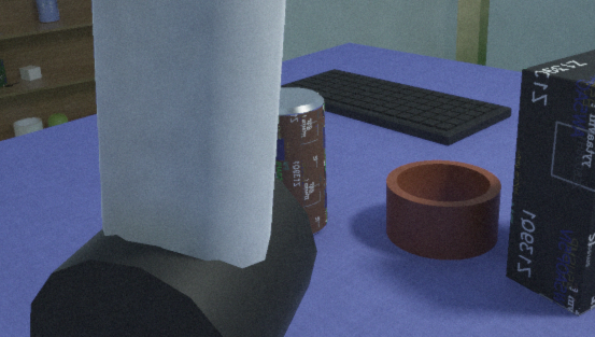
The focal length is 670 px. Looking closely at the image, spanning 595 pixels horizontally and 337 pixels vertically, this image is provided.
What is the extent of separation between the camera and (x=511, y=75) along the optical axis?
1020 mm

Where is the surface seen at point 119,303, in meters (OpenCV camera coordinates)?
(-0.071, 0.053, 0.265)

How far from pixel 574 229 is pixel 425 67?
2.140 ft

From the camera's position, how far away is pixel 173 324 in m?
0.260

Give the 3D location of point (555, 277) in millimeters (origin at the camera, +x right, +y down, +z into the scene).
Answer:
(180, 76, 490)

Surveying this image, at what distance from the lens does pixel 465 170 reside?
1.985 feet

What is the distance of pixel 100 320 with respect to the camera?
0.272 meters

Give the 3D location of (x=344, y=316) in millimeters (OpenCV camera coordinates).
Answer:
(33, 105, 490)

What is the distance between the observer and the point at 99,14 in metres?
0.242

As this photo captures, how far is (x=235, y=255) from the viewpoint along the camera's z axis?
280 millimetres

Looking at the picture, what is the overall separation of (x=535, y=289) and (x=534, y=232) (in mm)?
45

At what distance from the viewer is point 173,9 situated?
227mm

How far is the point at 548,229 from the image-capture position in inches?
19.06

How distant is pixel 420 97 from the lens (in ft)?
2.924
